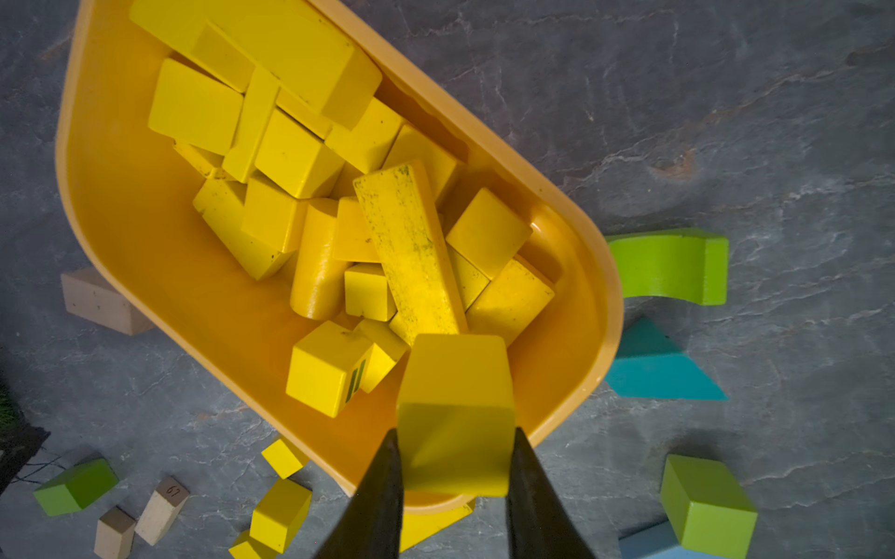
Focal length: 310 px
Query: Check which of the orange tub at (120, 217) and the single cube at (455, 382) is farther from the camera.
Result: The orange tub, it's more distant.
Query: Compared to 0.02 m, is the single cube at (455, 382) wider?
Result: yes
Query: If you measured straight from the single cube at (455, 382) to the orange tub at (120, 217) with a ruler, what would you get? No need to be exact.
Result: Close to 0.19 m.
